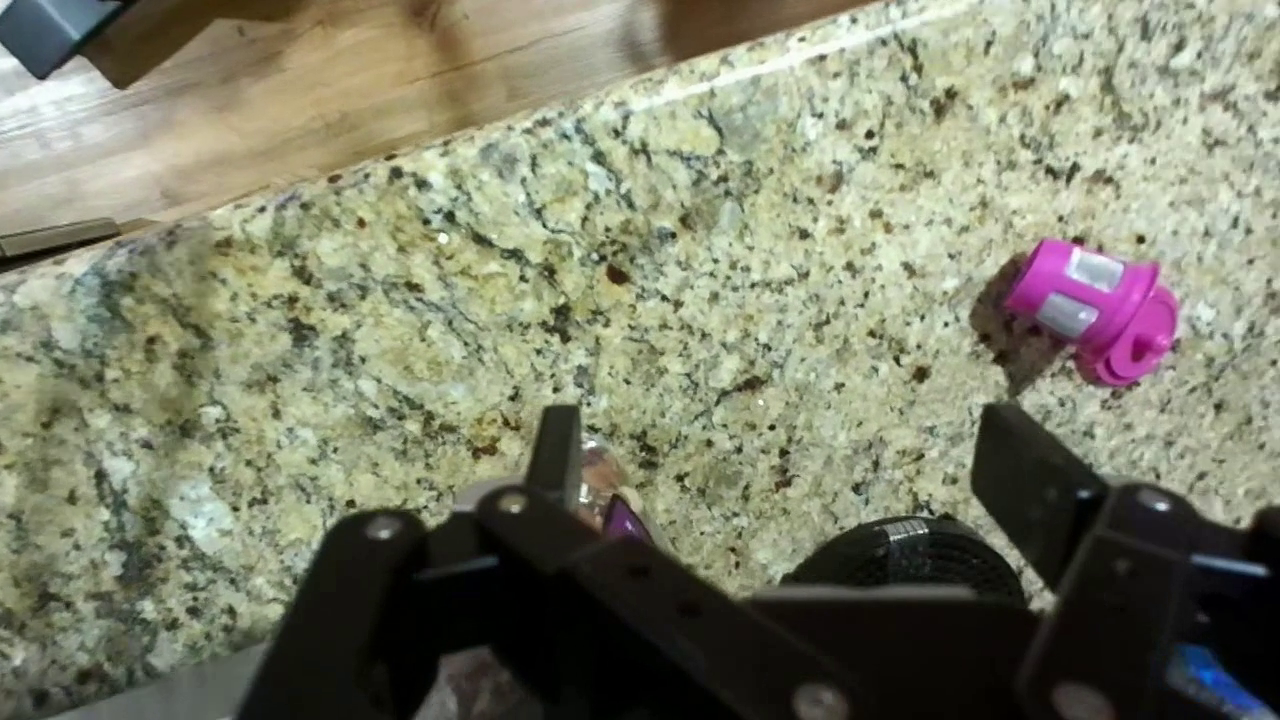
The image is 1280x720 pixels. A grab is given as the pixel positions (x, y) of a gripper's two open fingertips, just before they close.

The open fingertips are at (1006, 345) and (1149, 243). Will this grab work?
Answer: Yes

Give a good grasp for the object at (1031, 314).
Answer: [[1021, 364], [1116, 210]]

